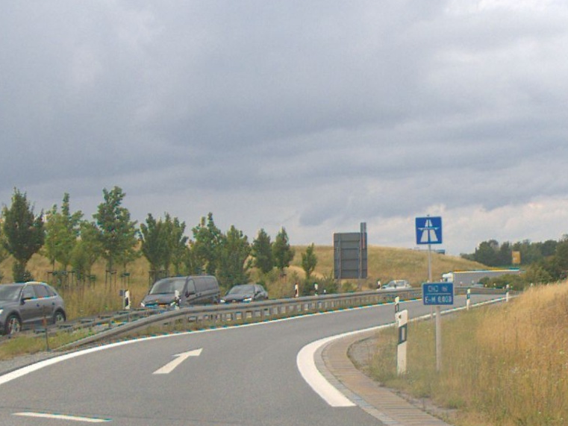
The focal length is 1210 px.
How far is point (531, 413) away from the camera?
485 inches

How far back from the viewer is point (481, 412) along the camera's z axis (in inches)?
510

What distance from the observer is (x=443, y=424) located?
12305mm

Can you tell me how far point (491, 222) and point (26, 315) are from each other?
20.0m

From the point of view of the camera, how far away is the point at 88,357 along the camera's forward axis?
2387 cm

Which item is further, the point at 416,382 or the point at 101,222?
the point at 101,222

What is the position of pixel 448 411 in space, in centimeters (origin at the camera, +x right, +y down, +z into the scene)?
(183, 211, 1333)

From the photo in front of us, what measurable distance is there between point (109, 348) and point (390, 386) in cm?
1130

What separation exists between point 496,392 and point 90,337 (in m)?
16.3

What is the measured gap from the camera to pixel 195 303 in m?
44.8

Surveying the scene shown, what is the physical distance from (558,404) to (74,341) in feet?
58.8

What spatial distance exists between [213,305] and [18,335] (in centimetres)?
1509

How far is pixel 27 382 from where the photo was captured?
18.5 m

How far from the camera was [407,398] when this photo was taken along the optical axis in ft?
48.5

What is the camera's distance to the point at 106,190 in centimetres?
7656

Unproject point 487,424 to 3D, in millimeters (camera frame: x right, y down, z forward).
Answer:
(2025, 2010, 11926)

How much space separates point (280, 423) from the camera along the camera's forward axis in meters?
12.4

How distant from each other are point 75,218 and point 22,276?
50.0ft

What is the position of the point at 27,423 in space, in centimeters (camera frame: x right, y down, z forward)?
(-272, 213, 1275)

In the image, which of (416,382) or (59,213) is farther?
(59,213)
